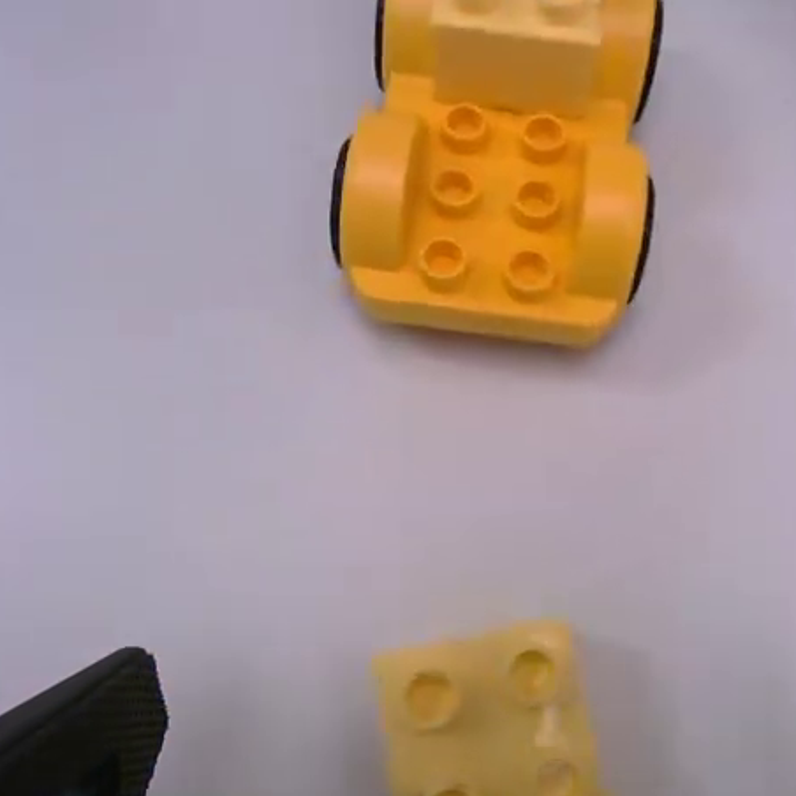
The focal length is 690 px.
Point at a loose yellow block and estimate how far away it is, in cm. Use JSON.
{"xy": [493, 742], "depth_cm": 10.6}
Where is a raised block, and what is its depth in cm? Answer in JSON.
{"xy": [520, 60], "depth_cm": 13.2}
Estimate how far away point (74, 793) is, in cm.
8.2
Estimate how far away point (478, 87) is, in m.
0.139
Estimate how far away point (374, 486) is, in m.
0.137
